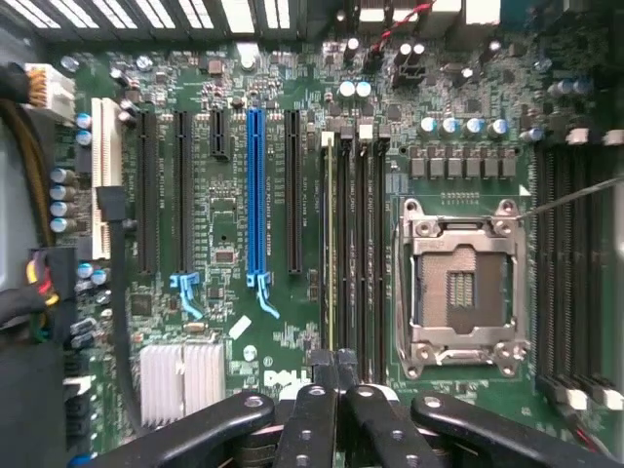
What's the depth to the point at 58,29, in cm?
20.3 centimetres
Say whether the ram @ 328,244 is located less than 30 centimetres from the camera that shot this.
Yes
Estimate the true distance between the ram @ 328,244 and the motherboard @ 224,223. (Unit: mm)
59 millimetres
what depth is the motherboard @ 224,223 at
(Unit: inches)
8.5 inches
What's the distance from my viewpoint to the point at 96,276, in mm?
208 millimetres
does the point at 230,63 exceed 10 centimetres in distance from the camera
Yes
